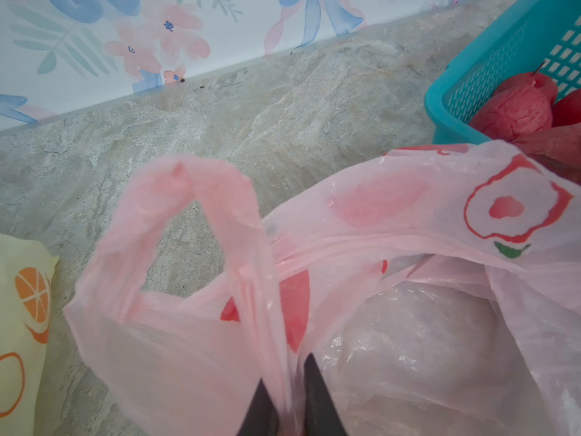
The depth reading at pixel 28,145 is 35.3 centimeters.
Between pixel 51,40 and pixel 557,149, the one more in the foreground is pixel 557,149.
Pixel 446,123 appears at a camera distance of 19.4 centimeters.
